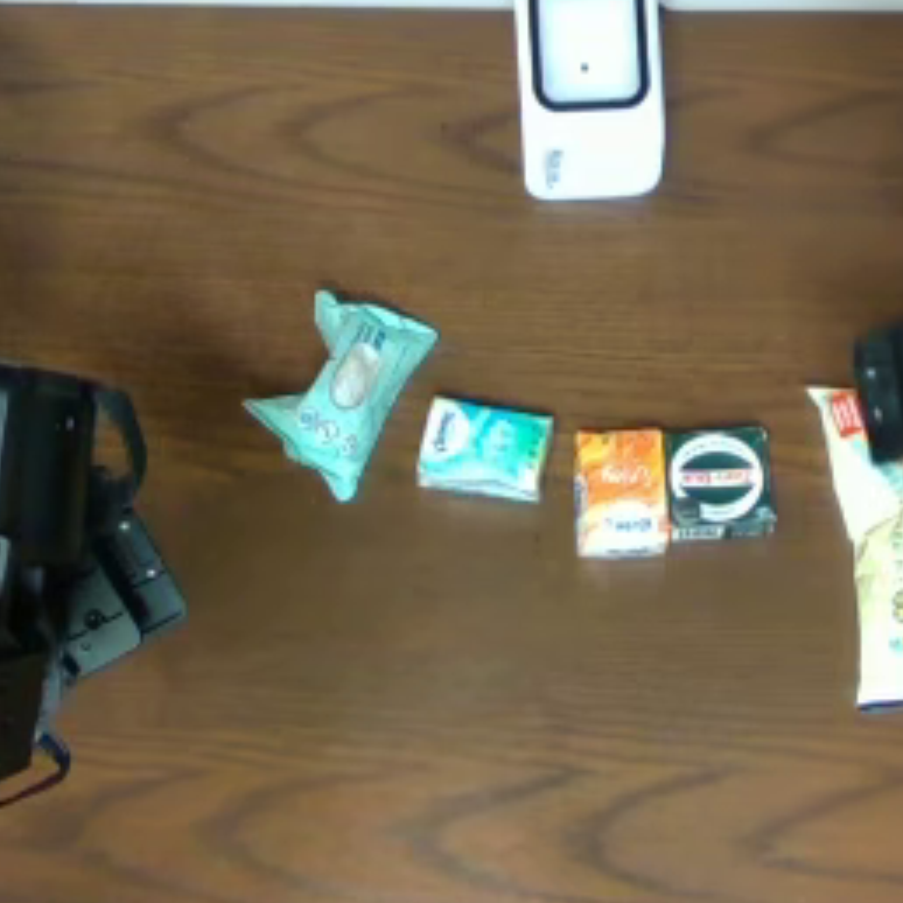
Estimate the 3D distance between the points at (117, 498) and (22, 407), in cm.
14.5
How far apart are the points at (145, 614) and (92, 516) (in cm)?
4.2
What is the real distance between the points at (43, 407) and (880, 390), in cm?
45.8
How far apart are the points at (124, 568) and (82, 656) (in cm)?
4.0
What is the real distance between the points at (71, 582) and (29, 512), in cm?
11.1
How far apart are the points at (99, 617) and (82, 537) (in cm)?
3.1
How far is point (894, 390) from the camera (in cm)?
80.1
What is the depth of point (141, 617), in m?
0.616
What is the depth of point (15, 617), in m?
0.482
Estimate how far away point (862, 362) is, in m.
0.805
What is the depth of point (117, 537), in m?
0.610
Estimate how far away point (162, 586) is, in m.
0.617
